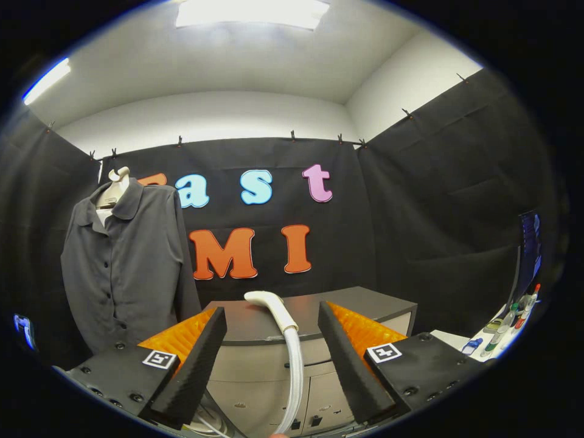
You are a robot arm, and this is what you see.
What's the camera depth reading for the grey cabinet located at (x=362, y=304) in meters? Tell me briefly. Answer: 0.47 metres or so.
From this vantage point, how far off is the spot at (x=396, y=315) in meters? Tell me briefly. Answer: The depth is 0.37 metres.
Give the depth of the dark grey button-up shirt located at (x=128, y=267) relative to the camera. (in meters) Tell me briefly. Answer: 0.37 metres from the camera.
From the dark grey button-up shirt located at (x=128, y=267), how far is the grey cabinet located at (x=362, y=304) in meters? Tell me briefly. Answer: Around 0.63 metres.
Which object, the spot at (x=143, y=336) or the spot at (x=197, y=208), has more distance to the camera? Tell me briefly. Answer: I think the spot at (x=197, y=208).
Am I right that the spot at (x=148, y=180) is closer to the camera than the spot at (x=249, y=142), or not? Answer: Yes
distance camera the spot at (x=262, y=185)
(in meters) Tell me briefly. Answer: 1.24 metres from the camera.
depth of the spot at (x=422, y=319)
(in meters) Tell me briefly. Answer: About 0.85 metres from the camera.
